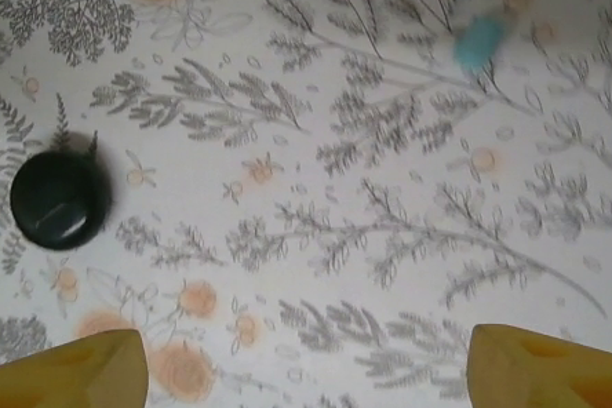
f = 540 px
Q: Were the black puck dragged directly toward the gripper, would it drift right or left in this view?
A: right
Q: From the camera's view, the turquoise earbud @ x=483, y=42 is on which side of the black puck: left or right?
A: right
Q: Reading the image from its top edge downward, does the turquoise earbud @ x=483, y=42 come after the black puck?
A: no
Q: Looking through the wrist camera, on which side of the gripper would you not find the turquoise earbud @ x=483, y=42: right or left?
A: left
